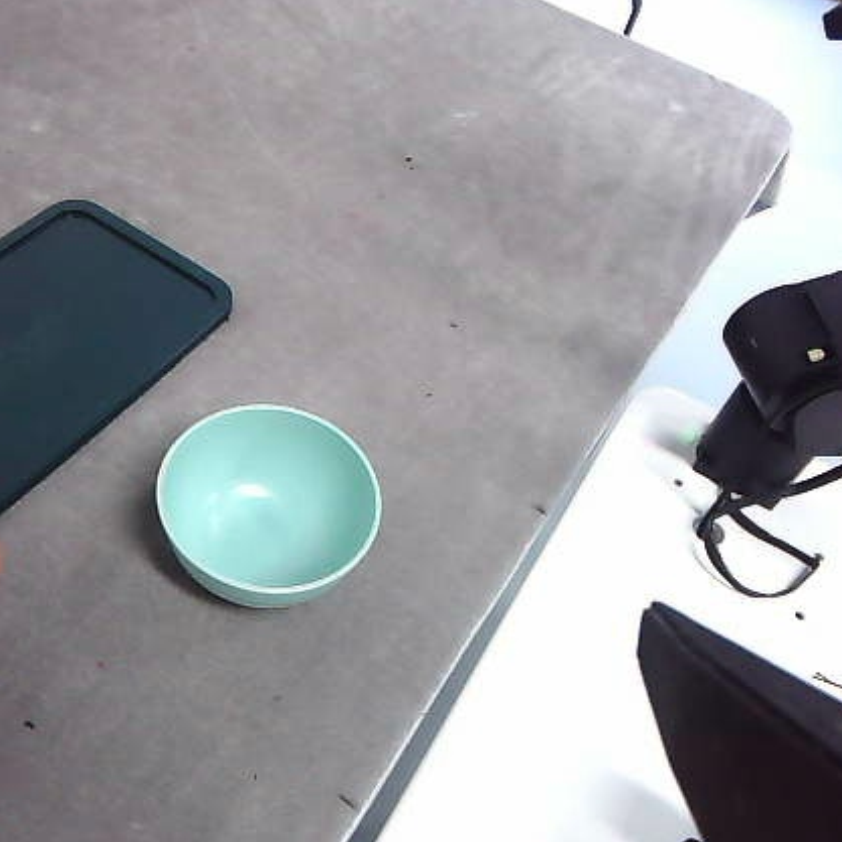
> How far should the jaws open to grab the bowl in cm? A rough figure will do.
12cm
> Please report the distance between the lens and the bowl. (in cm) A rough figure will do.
54cm
